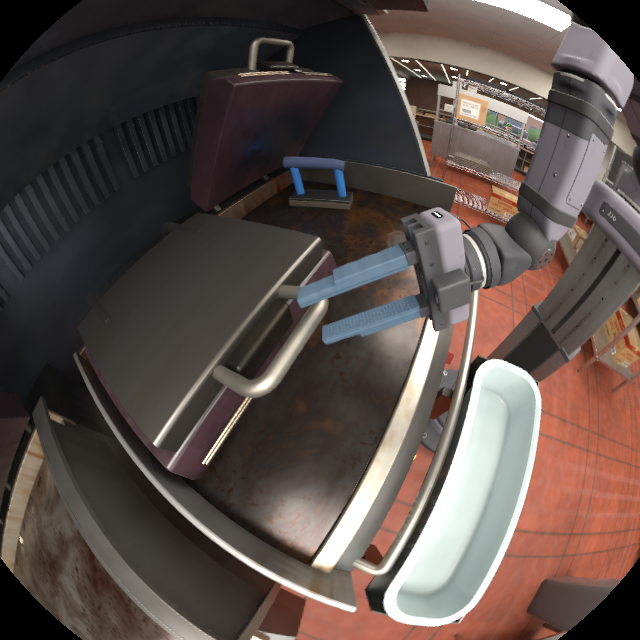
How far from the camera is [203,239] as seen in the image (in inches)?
16.42

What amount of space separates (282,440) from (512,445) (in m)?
0.424

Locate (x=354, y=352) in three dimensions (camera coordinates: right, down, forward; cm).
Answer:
(5.9, 5.6, 40.7)

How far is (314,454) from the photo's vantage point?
0.311 metres

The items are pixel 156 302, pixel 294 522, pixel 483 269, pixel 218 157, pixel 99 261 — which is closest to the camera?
pixel 483 269

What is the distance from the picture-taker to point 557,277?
1.669 m

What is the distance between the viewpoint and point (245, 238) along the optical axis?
0.403 metres

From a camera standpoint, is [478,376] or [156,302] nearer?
[156,302]

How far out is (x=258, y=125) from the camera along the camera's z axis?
1.354ft

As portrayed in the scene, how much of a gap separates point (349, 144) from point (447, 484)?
95.7cm

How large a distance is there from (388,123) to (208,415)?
0.880 m

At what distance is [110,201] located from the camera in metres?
0.502

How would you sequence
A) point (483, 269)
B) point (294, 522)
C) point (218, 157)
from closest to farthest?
point (483, 269) < point (294, 522) < point (218, 157)

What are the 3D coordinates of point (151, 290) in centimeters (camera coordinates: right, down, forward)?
(-29.1, -5.1, 34.3)

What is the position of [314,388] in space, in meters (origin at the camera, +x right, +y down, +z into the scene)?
(-0.009, 0.109, 0.373)

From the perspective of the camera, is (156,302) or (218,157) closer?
(156,302)

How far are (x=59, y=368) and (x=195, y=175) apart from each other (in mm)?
813

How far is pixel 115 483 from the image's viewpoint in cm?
29.6

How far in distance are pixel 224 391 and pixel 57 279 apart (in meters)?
0.740

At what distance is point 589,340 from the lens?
120.0cm

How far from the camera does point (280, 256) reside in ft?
1.194

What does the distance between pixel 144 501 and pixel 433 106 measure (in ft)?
40.352

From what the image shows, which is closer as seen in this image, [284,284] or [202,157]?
[284,284]
